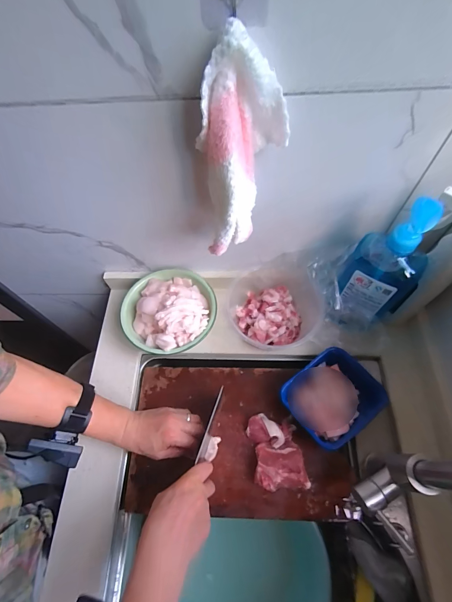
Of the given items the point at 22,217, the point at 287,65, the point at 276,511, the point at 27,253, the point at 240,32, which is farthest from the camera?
the point at 27,253

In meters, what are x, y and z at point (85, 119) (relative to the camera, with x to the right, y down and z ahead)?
(-0.168, -0.212, 0.356)

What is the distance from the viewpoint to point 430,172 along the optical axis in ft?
1.312

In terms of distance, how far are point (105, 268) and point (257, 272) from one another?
0.309m

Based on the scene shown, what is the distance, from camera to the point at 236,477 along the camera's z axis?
45.4cm

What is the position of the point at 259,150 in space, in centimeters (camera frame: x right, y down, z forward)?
(3.8, -17.4, 35.7)

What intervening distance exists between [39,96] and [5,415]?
0.367m

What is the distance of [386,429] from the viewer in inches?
21.20

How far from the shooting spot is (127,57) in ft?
0.978

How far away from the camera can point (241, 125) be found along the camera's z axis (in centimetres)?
32.8

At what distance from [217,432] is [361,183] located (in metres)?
0.443

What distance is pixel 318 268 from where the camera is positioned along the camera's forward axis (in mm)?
519

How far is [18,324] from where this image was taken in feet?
2.895

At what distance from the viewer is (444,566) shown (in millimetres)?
396

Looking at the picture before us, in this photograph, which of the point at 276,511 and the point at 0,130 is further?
the point at 276,511

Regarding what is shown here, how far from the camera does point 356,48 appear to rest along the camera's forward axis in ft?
1.219

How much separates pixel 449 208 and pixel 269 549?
660mm

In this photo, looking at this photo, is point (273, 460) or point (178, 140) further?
point (273, 460)

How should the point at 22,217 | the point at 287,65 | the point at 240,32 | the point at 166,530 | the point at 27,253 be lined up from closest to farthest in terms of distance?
the point at 240,32 < the point at 166,530 < the point at 287,65 < the point at 22,217 < the point at 27,253

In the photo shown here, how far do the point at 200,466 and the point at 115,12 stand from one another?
0.504m

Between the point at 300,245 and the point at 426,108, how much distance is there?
9.18 inches

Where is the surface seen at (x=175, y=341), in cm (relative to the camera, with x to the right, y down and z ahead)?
(-9.2, 7.5, 50.9)

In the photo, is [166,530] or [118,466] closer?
[166,530]
